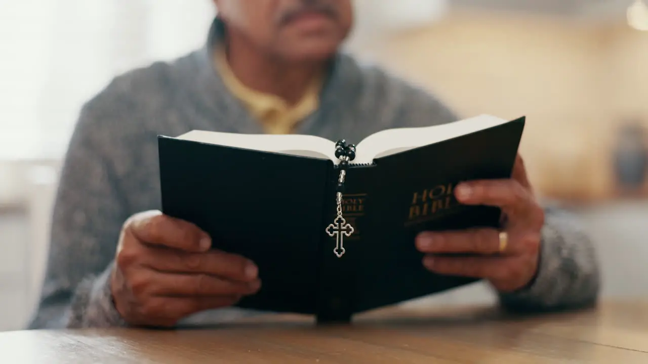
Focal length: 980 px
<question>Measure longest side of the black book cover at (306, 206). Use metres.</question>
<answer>0.271 metres</answer>
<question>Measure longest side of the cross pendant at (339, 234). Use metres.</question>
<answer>0.033 metres</answer>
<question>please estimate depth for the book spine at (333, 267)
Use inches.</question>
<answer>32.5 inches</answer>
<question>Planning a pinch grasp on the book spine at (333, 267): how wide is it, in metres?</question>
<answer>0.028 metres</answer>
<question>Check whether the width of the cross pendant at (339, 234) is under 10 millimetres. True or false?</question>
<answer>False</answer>
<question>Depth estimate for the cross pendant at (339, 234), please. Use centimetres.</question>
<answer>79.5 centimetres</answer>
